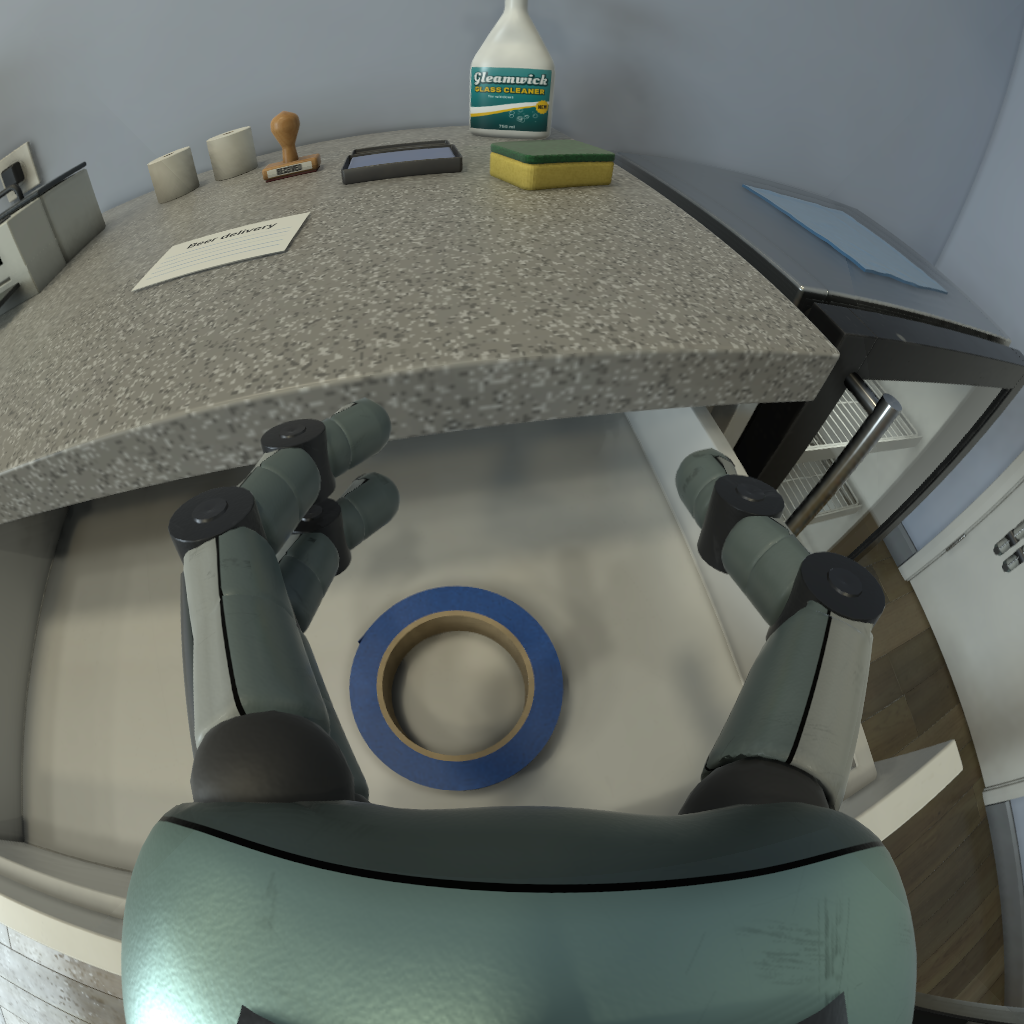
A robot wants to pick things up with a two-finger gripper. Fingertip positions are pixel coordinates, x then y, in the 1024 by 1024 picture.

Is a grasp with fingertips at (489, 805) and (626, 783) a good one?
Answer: No

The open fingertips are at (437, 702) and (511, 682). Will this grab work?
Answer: No

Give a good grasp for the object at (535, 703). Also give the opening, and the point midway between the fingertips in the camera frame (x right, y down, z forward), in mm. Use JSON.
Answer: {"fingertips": [[498, 679], [570, 656]], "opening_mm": 43, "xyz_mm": [13, 88, 253]}

